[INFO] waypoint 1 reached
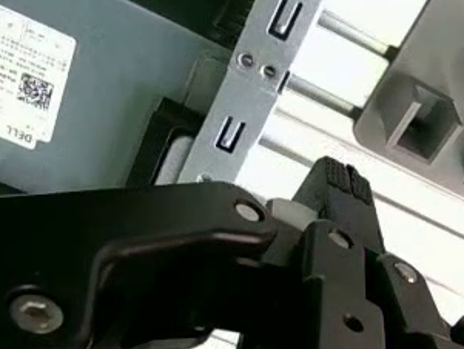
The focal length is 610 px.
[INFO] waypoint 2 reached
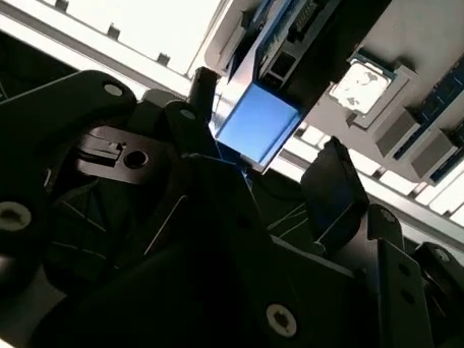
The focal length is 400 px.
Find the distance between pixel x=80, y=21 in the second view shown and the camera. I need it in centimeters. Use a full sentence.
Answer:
The range from the camera to pixel x=80, y=21 in the second view shown is 28.3cm.
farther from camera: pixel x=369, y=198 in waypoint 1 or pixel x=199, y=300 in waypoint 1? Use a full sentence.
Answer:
Looking at pixel x=369, y=198 in waypoint 1 and pixel x=199, y=300 in waypoint 1, the one further back is pixel x=369, y=198 in waypoint 1.
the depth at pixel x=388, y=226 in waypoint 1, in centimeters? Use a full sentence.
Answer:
From where the picture was taken, pixel x=388, y=226 in waypoint 1 is about 38.8cm away.
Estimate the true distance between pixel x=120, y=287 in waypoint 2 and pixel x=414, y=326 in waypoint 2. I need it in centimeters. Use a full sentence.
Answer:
The real-world distance between pixel x=120, y=287 in waypoint 2 and pixel x=414, y=326 in waypoint 2 is approximately 5.6cm.
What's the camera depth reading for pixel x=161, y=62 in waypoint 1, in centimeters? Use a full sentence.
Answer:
From the look of it, pixel x=161, y=62 in waypoint 1 is 19.3cm from the camera.
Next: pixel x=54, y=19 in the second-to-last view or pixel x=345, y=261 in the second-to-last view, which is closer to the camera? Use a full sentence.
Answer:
Comparing pixel x=54, y=19 in the second-to-last view and pixel x=345, y=261 in the second-to-last view, the smaller distance from the camera belongs to pixel x=345, y=261 in the second-to-last view.
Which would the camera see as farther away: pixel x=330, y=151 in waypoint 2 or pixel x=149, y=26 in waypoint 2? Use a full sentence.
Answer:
Checking pixel x=330, y=151 in waypoint 2 against pixel x=149, y=26 in waypoint 2, the farther from the camera turns out to be pixel x=149, y=26 in waypoint 2.
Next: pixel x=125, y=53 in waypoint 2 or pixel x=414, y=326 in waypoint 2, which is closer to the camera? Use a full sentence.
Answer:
Checking pixel x=125, y=53 in waypoint 2 against pixel x=414, y=326 in waypoint 2, the one with less depth is pixel x=414, y=326 in waypoint 2.
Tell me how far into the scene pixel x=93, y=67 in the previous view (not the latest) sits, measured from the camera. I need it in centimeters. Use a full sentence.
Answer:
The camera sees pixel x=93, y=67 in the previous view (not the latest) at a depth of 19.7cm.
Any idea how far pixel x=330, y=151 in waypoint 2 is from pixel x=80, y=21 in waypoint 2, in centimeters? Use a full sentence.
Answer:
The vector from pixel x=330, y=151 in waypoint 2 to pixel x=80, y=21 in waypoint 2 has a length of 22.3cm.
